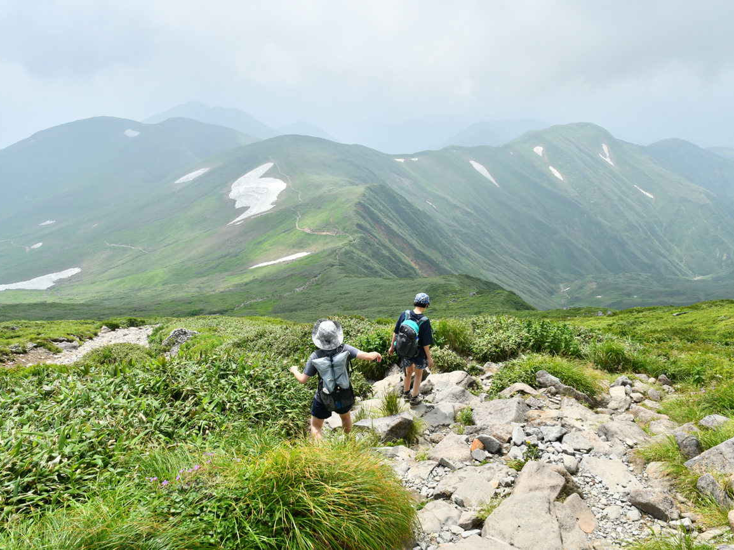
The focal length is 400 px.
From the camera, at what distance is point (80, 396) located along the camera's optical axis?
7.60 m

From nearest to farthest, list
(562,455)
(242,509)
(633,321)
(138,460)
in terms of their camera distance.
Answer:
(242,509)
(138,460)
(562,455)
(633,321)

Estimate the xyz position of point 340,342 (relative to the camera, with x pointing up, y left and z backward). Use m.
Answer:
(-1.27, 0.51, -7.40)

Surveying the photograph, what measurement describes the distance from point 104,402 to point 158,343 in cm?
2485

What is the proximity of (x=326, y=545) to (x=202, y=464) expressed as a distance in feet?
6.51

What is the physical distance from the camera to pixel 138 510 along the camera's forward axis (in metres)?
4.30

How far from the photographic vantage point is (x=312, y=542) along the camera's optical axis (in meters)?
4.33

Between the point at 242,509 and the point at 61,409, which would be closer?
the point at 242,509

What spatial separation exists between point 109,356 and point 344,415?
19.9 metres

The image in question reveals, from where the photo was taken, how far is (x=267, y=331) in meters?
18.4

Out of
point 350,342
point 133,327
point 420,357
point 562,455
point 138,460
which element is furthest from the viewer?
point 133,327

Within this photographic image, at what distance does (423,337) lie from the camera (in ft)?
32.8

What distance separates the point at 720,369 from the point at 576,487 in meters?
9.58

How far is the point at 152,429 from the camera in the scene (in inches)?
267

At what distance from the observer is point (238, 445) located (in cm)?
633

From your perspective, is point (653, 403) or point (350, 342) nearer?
point (653, 403)

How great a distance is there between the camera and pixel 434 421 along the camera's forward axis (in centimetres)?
908

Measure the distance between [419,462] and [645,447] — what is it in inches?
155

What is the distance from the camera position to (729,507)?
5243 mm

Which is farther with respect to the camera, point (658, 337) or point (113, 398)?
point (658, 337)

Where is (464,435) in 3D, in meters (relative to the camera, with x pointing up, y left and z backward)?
(-3.24, -1.94, -8.05)

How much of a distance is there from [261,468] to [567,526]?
410cm

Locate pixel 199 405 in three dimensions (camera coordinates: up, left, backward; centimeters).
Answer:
(-267, 342, -797)
